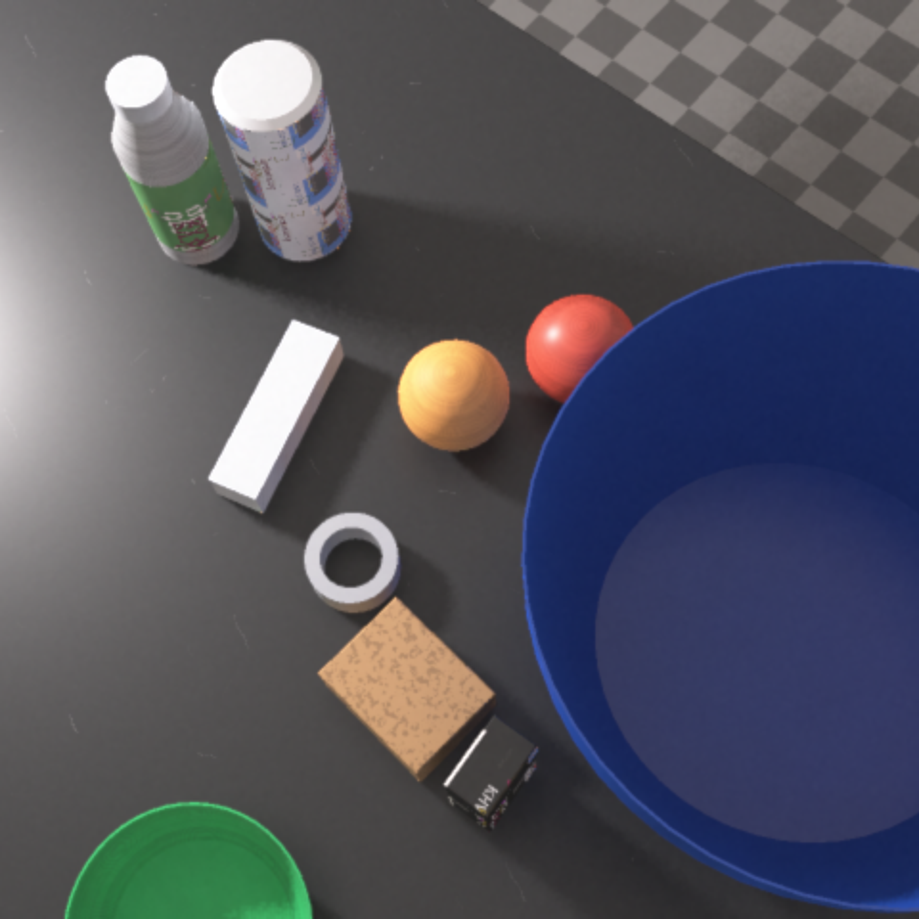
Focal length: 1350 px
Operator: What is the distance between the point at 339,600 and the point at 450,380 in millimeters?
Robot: 122
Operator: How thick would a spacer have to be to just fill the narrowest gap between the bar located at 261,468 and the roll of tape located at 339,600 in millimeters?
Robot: 35
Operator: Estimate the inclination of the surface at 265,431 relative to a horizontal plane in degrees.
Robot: 0
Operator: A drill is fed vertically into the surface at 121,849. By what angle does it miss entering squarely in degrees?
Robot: 71
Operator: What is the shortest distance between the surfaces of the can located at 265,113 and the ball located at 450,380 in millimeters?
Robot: 94
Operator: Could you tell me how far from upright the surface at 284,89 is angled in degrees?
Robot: 90
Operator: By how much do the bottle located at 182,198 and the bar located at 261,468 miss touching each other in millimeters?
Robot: 71
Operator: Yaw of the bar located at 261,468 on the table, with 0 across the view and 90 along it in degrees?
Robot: 66
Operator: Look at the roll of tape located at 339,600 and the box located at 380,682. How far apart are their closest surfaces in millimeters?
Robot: 10
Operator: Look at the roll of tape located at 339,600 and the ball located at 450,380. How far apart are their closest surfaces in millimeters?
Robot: 47
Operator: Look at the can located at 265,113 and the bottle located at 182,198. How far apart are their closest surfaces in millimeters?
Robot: 13
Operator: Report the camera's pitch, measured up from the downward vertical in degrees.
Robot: 21
